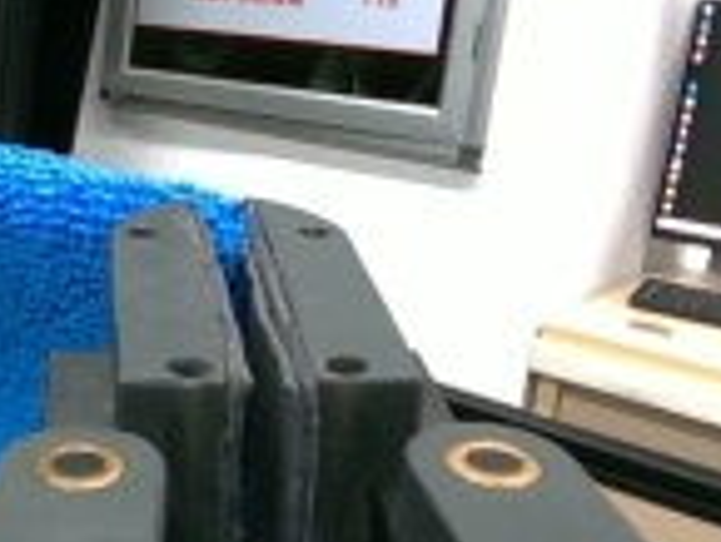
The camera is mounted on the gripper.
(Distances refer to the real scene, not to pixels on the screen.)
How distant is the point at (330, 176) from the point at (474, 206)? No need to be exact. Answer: 21 cm.
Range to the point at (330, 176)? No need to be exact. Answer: 152 cm.
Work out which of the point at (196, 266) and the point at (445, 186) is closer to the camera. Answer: The point at (196, 266).
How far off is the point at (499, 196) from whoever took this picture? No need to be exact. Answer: 141 cm.
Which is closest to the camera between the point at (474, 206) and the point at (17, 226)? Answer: The point at (17, 226).
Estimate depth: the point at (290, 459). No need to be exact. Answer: 8 cm.
